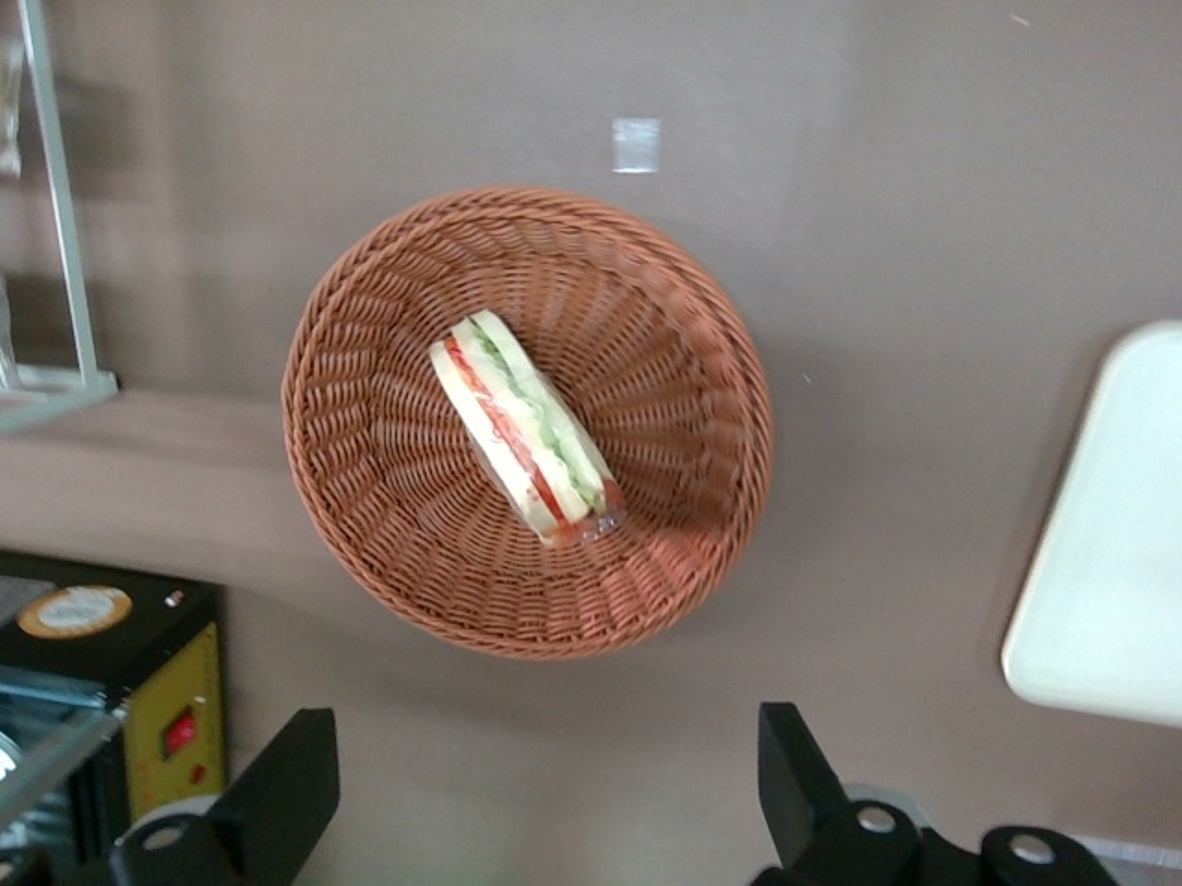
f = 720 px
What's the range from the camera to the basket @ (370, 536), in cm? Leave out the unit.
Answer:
47.6
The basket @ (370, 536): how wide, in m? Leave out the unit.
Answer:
0.291
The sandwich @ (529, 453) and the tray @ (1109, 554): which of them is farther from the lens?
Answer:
tray
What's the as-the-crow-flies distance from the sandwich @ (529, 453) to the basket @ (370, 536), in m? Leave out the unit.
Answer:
0.162
